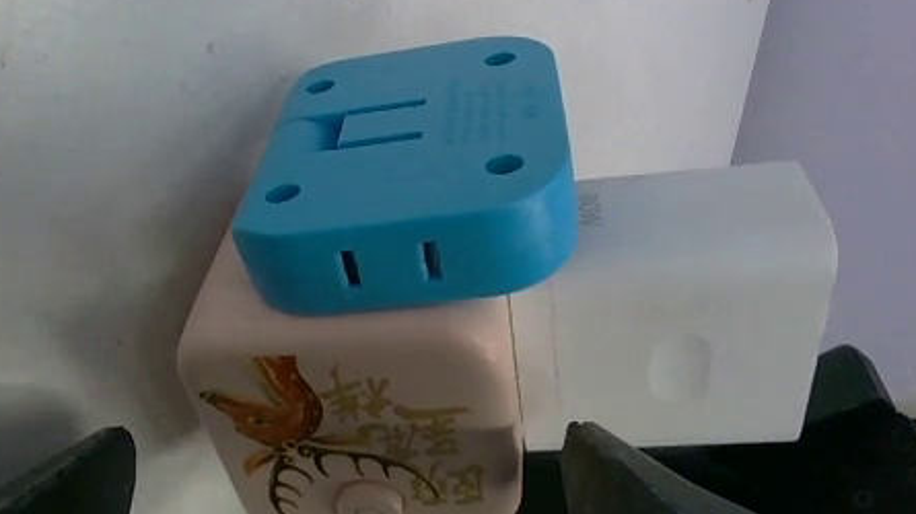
Input: If the white block @ (x=676, y=332) and the blue adapter @ (x=414, y=175) swapped places, on which side of the white block @ (x=676, y=332) would the blue adapter @ (x=414, y=175) then be in the image, left or right? Format: JSON
Output: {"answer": "right"}
Input: If the camera were pointing due south, would the blue adapter @ (x=414, y=175) be east or west of the white block @ (x=676, y=332)? Format: JSON
Output: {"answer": "east"}
Input: Picture a shutter sliding down over the image from the top. Which gets covered first: the white block @ (x=676, y=332) or the blue adapter @ (x=414, y=175)? Format: JSON
Output: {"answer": "the blue adapter"}
